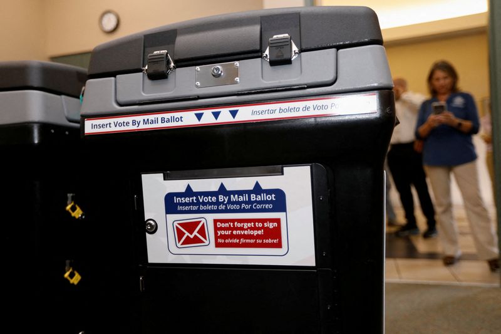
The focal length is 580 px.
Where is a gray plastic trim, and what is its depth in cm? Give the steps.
Pixel: (347, 80)
Opposite edges: (84, 105), (387, 70)
Apparent size = √((387 - 84)² + (105 - 70)²) = 305 px
Real size ≈ 56.3 cm
Depth = focal length · real size / apparent size = 580 · 56.3 / 305 = 107.1 cm
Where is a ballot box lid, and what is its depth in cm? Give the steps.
Pixel: (238, 36)
Opposite edges: (91, 59), (376, 19)
Apparent size = √((376 - 91)² + (59 - 19)²) = 288 px
Real size ≈ 56.1 cm
Depth = focal length · real size / apparent size = 580 · 56.1 / 288 = 113.0 cm
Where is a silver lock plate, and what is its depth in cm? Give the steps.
Pixel: (217, 74)
Opposite edges: (195, 78), (239, 71)
Apparent size = √((239 - 195)² + (78 - 71)²) = 45 px
Real size ≈ 8.7 cm
Depth = focal length · real size / apparent size = 580 · 8.7 / 45 = 112.1 cm
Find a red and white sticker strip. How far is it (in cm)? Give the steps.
Pixel: (235, 115)
Opposite edges: (84, 125), (375, 103)
Apparent size = √((375 - 84)² + (125 - 103)²) = 292 px
Real size ≈ 55.8 cm
Depth = focal length · real size / apparent size = 580 · 55.8 / 292 = 110.8 cm
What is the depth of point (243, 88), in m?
1.102
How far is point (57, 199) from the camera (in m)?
1.352
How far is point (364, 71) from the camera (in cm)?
105.1
